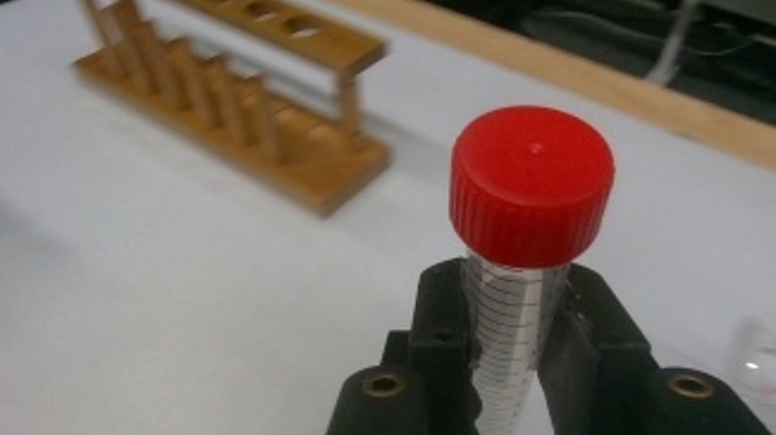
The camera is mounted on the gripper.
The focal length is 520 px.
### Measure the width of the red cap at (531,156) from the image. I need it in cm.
~1.6 cm

